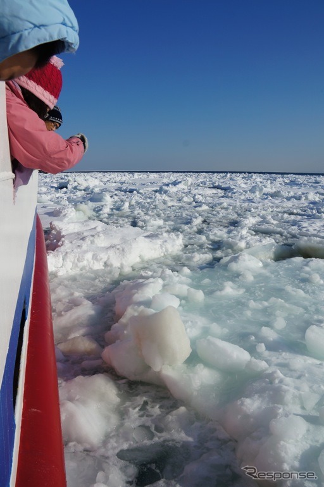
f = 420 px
Prompt: Tell me if the knit hat at <44, 81> would slide into a 10 centimetres opening without touching the sides. Answer yes or no.
Response: No.

